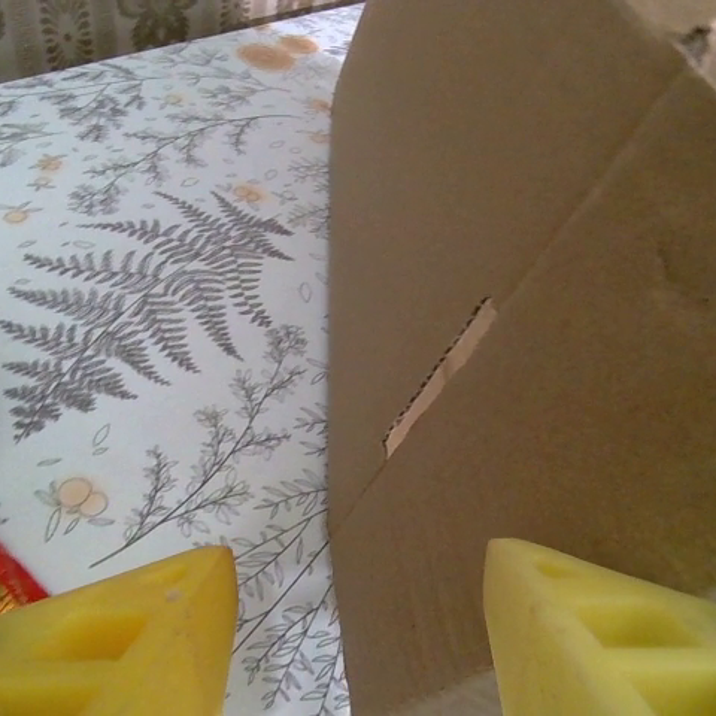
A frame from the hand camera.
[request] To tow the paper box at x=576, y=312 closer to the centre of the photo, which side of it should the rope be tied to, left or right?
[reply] Left.
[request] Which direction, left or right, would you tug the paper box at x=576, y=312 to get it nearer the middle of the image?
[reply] Left.
